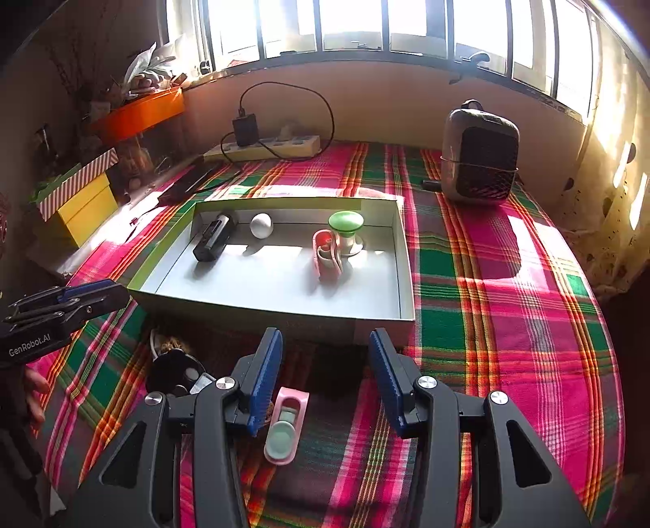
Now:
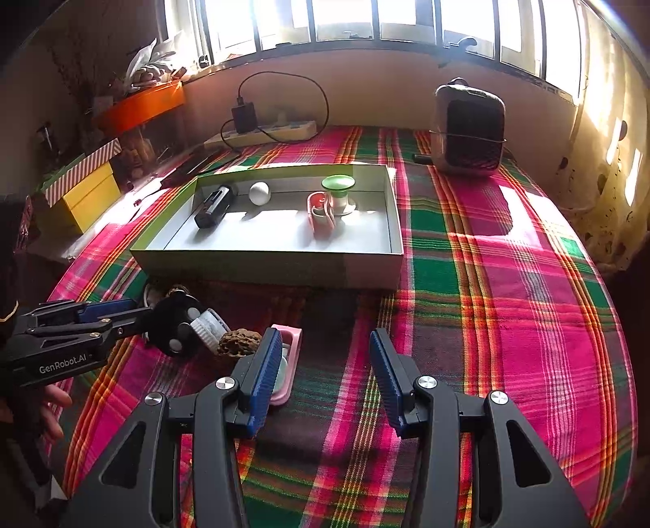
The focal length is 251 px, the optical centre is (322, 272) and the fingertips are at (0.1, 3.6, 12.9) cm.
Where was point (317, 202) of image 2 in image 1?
[323, 242]
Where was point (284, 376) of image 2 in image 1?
[291, 441]
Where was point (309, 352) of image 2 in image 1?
[315, 415]
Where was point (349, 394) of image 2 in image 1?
[354, 453]
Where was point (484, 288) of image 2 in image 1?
[489, 341]
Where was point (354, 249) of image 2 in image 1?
[363, 307]
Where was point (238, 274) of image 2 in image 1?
[239, 323]
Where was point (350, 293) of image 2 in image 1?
[356, 350]
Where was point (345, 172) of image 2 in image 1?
[353, 206]
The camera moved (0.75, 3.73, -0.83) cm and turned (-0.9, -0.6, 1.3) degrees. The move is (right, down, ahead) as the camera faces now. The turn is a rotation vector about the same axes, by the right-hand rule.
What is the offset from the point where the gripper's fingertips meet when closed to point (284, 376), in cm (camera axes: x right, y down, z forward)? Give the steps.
Same point in image 1: (291, 441)
Lens distortion: too large to triangulate
Depth ≈ 12.7 cm
Right of the camera ≈ -2.1 cm
Down from the camera ≈ 5.7 cm
Offset = (right, down, depth) - fingertips = (-2.1, 5.7, 12.7) - (0.1, 3.6, 12.9) = (-2.2, 2.1, -0.2) cm
If I closed now, would that point be between the fingertips? no
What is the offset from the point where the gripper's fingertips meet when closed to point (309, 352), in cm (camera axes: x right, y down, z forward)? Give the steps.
Same point in image 1: (315, 415)
Lens distortion: too large to triangulate
Depth ≈ 15.4 cm
Right of the camera ≈ -0.9 cm
Down from the camera ≈ 5.1 cm
Offset = (right, down, depth) - fingertips = (-0.9, 5.1, 15.4) - (0.1, 3.6, 12.9) = (-1.0, 1.5, 2.5) cm
If I closed now, would that point be between the fingertips? no
